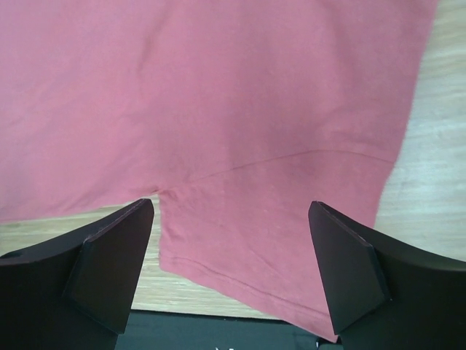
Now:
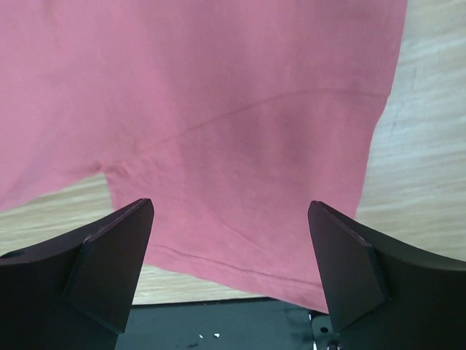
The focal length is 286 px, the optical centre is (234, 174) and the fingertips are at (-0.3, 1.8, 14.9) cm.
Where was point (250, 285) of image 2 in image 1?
[267, 307]
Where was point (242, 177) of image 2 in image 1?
[270, 212]
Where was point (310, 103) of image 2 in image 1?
[332, 160]
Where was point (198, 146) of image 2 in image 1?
[238, 182]
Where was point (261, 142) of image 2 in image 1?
[289, 186]
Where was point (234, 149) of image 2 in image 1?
[266, 189]
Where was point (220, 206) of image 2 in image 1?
[249, 234]
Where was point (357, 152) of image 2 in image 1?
[368, 202]
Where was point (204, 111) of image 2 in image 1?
[247, 156]
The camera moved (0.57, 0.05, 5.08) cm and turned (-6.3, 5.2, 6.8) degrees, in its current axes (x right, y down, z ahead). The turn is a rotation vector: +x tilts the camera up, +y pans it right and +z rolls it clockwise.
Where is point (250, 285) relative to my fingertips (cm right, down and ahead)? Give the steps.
In image 1: (267, 307)
Lens distortion: small
Without the rotation = (267, 307) rotated by (6.3, -5.2, -6.8) degrees = (253, 267)
Shift in y = 267 - 285 = -18 px
Pixels from centre = 267 - 174 = 93 px
Depth = (focal length · move down - pixels from centre · move ahead) / shift = (286 · 0.05 - 93 · 5.08) / (-18) = (14.3 - 472.44) / (-18) = -458.14 / (-18) = 25.5 cm
Right of the camera = (x - centre x) · depth / focal length = (250 - 234) · 25.5 / 286 = 1.4 cm
Down from the camera = (y - centre y) · depth / focal length = (285 - 174) · 25.5 / 286 = 9.9 cm
From the fingertips = (right, down, depth) - fingertips = (1.4, 9.9, 25.5) - (-0.3, 1.8, 14.9) = (1.7, 8.1, 10.6) cm
Between the fingers? no
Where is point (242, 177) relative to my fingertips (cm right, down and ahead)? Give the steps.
In image 1: (270, 212)
Lens distortion: small
Without the rotation = (270, 212) rotated by (6.3, -5.2, -6.8) degrees = (246, 177)
Shift in x = 246 - 242 = 4 px, too small to triangulate
Depth ≈ 21.8 cm
Right of the camera = (x - centre x) · depth / focal length = (242 - 234) · 21.8 / 286 = 0.6 cm
Down from the camera = (y - centre y) · depth / focal length = (177 - 174) · 21.8 / 286 = 0.2 cm
From the fingertips = (right, down, depth) - fingertips = (0.6, 0.2, 21.8) - (-0.3, 1.8, 14.9) = (0.9, -1.6, 6.9) cm
Between the fingers? no
